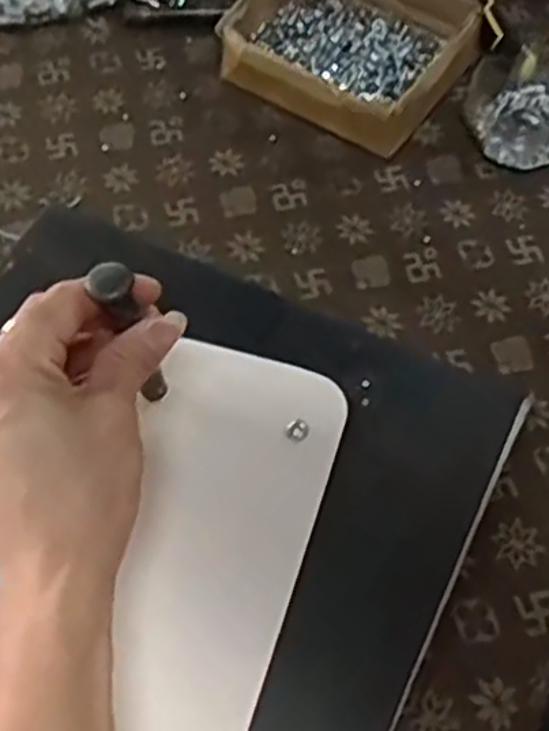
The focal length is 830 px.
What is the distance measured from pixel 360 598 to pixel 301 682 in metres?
0.046

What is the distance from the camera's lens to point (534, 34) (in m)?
0.583

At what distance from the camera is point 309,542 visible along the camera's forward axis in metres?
0.388

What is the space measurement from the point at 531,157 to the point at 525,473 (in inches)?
8.37

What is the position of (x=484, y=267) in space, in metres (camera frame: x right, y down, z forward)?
(0.122, -0.056, 0.481)

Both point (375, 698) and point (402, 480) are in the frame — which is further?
point (402, 480)

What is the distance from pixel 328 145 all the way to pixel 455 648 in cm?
31.2

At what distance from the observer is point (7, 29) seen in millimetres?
574

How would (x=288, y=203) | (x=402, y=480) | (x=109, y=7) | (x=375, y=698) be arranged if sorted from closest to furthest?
(x=375, y=698) < (x=402, y=480) < (x=288, y=203) < (x=109, y=7)

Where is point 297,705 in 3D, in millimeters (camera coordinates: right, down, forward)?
(10, 148, 356)

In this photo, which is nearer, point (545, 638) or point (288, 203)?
point (545, 638)

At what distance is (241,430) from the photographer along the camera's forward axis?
421 mm

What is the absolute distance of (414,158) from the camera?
0.528m

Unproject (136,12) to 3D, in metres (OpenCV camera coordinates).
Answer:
(-0.093, -0.238, 0.576)

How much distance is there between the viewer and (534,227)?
495mm

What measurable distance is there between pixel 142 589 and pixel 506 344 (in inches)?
9.20

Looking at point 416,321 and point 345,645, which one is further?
point 416,321

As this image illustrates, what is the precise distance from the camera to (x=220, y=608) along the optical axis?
373mm

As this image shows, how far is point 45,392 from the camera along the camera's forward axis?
12.88 inches

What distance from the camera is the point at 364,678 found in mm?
364

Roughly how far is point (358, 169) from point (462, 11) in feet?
0.460

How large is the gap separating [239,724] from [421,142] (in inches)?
14.56

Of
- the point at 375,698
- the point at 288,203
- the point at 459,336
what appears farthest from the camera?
the point at 288,203
